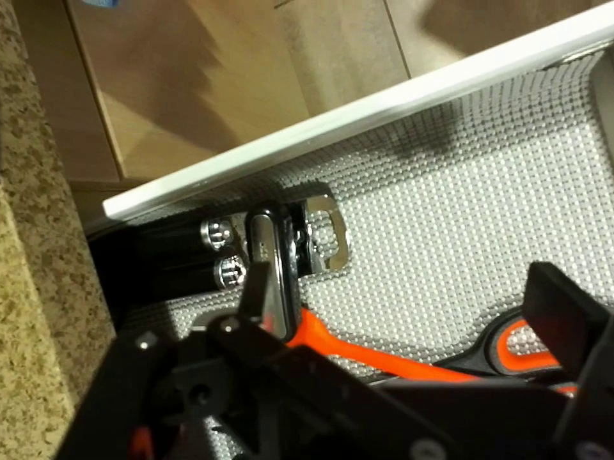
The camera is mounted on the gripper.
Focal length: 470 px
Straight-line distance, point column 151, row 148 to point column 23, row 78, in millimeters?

About 149 mm apart.

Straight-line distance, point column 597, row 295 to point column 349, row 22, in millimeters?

About 903 mm apart.

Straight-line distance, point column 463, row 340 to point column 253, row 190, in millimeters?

About 163 mm apart.

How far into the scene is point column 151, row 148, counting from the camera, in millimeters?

387 mm from the camera.

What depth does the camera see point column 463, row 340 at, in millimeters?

It's roughly 292 mm from the lens.

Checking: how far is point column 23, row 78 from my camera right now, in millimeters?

239 mm from the camera.

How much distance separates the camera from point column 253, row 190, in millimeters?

305 mm from the camera.

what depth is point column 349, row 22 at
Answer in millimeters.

About 1024 mm from the camera.

